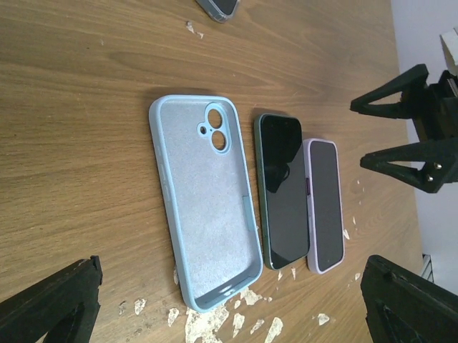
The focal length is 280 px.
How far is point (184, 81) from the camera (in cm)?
20.9
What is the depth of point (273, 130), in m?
0.266
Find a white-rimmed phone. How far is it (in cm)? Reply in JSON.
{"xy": [326, 253], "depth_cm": 31.7}
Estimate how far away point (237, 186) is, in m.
0.233
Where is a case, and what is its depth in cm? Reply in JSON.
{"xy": [204, 179], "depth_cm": 20.9}
